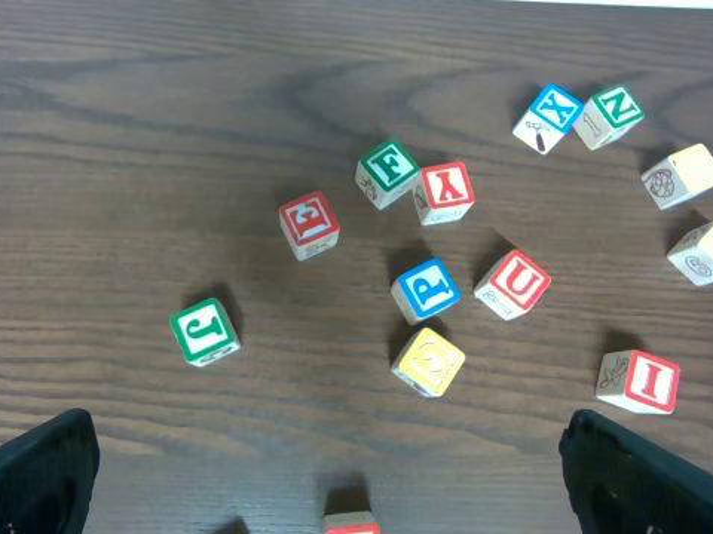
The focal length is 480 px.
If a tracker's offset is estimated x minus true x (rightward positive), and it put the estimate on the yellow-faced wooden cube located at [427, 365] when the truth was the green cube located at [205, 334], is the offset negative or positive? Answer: positive
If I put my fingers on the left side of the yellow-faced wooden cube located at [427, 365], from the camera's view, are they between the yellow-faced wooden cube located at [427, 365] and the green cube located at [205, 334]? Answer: yes
